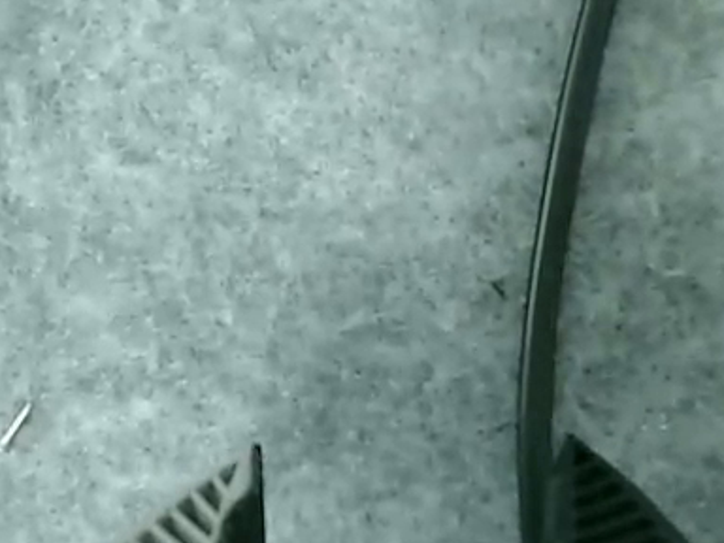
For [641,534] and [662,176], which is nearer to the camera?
[641,534]

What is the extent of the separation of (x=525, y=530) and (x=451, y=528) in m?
0.01

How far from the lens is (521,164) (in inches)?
5.66

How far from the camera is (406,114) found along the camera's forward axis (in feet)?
0.48

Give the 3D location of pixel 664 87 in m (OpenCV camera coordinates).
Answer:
(0.049, -0.030, 0.143)

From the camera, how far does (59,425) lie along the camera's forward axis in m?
0.15

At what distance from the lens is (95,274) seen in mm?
148

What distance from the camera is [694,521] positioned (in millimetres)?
137

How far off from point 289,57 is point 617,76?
0.180 ft

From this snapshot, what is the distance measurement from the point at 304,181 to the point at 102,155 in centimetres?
3.6

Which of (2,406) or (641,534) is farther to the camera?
(2,406)

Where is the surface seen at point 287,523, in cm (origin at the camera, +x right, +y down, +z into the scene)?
(-1.3, 4.3, 14.2)

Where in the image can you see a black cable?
(570, 197)

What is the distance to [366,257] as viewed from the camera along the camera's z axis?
0.475 ft

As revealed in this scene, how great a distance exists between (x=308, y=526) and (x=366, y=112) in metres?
0.07

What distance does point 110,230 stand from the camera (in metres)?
0.15

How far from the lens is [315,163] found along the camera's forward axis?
14.7cm

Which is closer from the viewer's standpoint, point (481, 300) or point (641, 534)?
point (641, 534)
